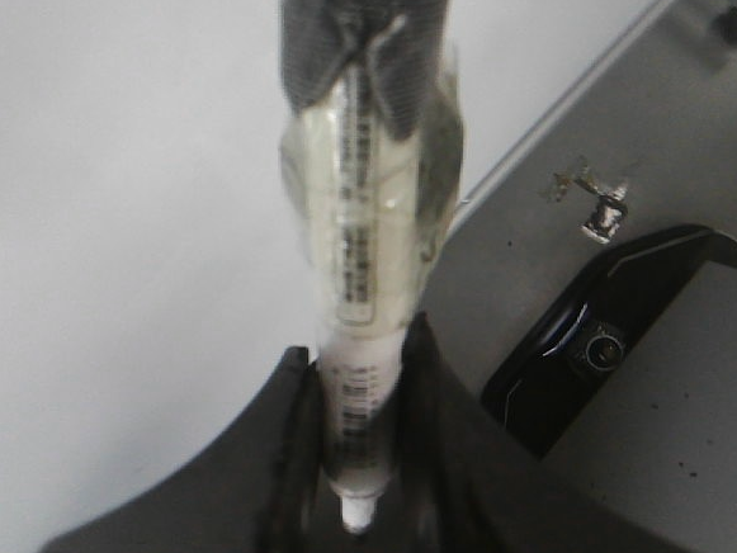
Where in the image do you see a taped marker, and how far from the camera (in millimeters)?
column 364, row 256, 86 millimeters
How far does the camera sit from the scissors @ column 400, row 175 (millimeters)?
I can't spot any scissors.
